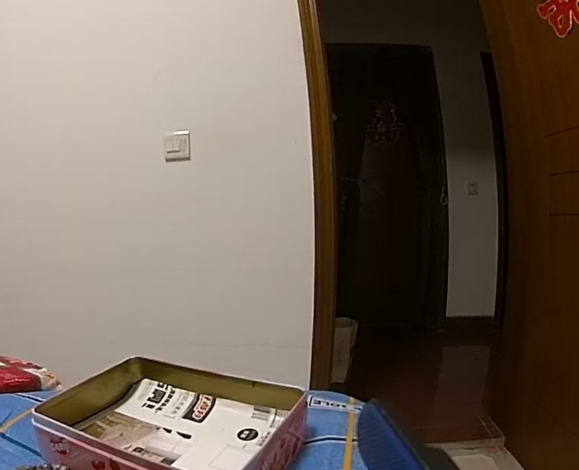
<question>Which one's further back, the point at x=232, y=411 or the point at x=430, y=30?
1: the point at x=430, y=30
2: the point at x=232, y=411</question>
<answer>1</answer>
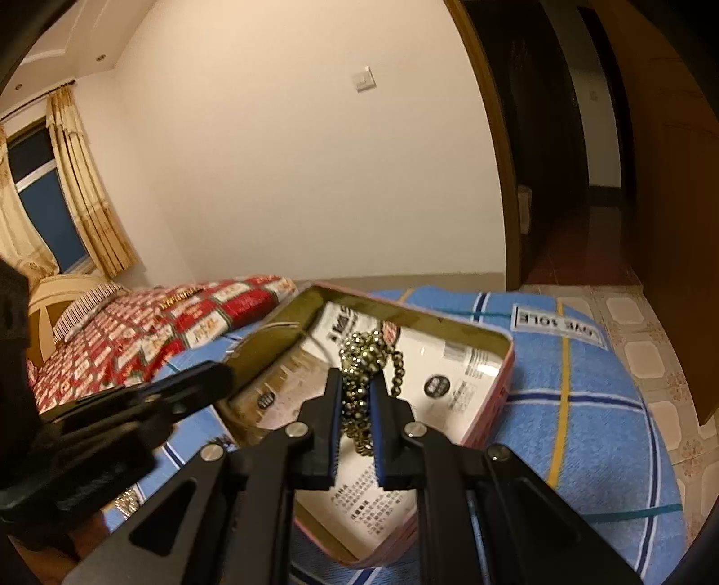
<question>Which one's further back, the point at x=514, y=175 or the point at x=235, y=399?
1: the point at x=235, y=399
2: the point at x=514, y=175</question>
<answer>2</answer>
